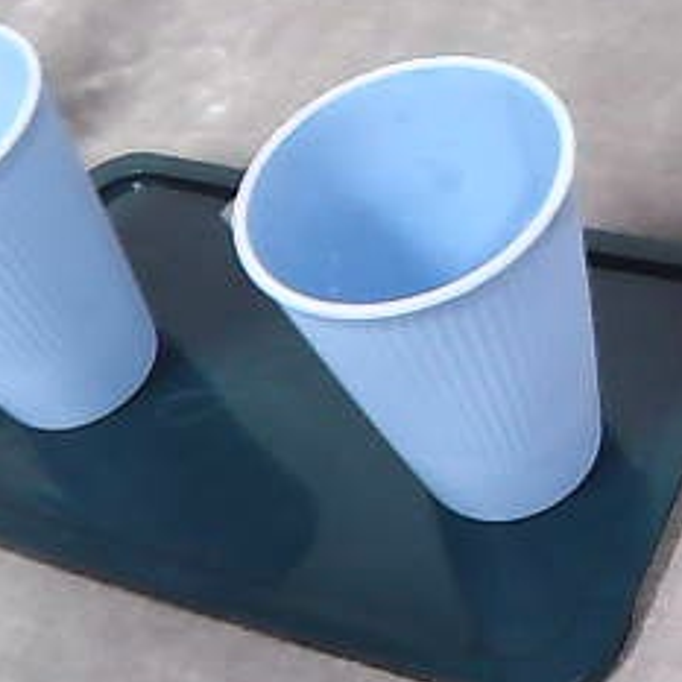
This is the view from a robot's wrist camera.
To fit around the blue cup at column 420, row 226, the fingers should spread 0.073m.
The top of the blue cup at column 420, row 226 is 0.108m above the work surface.
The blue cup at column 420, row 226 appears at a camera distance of 0.366m.
